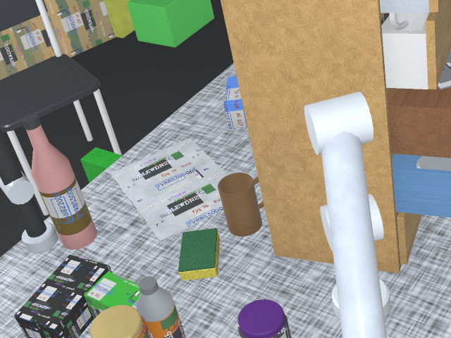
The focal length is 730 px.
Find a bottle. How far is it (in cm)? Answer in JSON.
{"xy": [158, 310], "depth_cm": 118.0}
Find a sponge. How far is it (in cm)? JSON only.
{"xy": [199, 254], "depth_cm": 138.2}
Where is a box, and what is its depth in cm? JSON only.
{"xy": [62, 301], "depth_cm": 130.4}
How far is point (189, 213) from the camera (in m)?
1.533
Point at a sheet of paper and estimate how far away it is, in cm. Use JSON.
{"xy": [173, 187], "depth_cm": 161.8}
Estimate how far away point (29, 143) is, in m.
3.611
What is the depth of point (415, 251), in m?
1.320
